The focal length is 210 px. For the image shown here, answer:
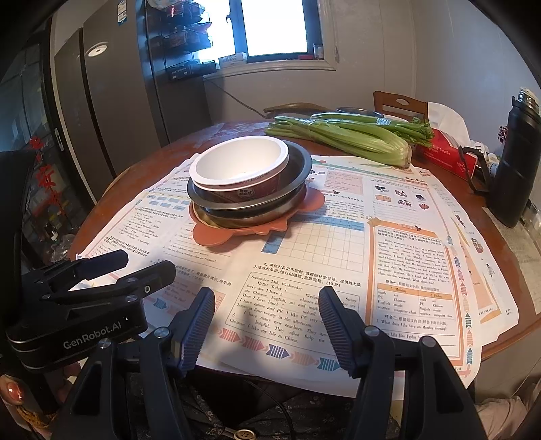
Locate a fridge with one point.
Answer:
[101,102]

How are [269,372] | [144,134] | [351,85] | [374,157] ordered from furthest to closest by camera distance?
[351,85], [144,134], [374,157], [269,372]

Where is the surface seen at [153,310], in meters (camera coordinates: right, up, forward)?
(-0.114, -0.073, 0.174)

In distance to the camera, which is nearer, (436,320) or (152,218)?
(436,320)

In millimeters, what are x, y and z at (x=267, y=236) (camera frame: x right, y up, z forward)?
(0, 0, 234)

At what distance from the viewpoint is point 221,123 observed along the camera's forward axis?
2.516 feet

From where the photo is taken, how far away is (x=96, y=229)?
29.1 cm

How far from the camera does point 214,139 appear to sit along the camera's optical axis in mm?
582

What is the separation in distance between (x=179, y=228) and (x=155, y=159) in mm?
403

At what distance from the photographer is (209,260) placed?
8.52 inches

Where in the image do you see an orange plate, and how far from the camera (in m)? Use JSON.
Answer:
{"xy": [211, 237], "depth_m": 0.209}

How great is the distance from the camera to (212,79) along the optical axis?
1131 millimetres

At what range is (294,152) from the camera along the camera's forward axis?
237 millimetres

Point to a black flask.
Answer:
(517,162)

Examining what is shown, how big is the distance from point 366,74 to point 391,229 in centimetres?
140.8

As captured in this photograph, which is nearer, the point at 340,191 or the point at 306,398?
the point at 306,398

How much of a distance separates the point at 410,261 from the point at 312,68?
1.420 meters

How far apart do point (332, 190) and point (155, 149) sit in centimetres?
97.4

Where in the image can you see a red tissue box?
[443, 152]

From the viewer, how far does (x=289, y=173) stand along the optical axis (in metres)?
0.214

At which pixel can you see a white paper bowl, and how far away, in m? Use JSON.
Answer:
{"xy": [238, 162], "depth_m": 0.250}

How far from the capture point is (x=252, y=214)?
0.201 meters
